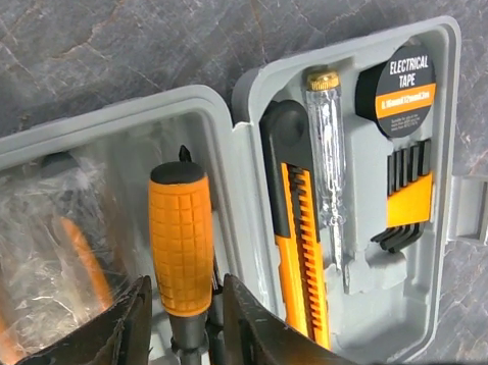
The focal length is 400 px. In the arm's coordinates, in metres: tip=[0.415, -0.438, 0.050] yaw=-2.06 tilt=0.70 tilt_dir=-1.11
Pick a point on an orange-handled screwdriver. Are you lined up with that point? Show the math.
Orange-handled screwdriver: at (180, 197)
Going straight down, the gripper lands at: (186, 287)
Offset right in the picture ≈ -0.006 m
Offset up in the picture ≈ 0.037 m
Picture right, in the arm's axes = (cos(yaw), sin(yaw)) = (cos(-2.06), sin(-2.06)) = (-0.470, -0.883)
Picture up, in the arm's axes = (-sin(yaw), cos(yaw)) = (0.883, -0.470)
Move = offset right · picture right + offset up · picture up = -0.006 · (-0.470, -0.883) + 0.037 · (0.883, -0.470) = (0.035, -0.012) m
New position = tip + move = (0.415, -0.438) + (0.035, -0.012) = (0.450, -0.450) m
Length of the move = √(0.035² + (-0.012)²) = 0.037 m
Lined up (within 0.02 m)? 0.037 ≥ 0.02, so no
